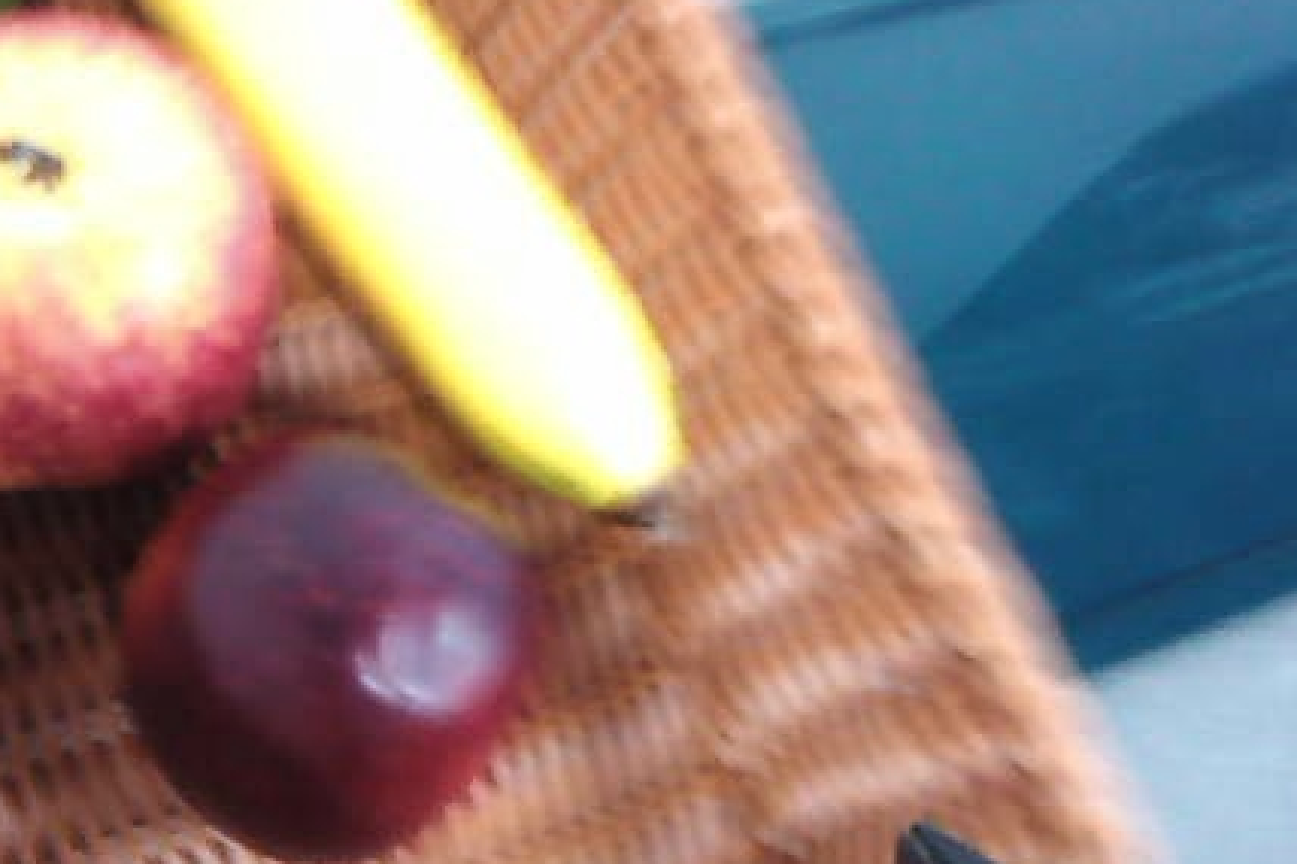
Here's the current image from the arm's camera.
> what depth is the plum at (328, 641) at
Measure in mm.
About 184 mm.
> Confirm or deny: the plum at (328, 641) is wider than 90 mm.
nope
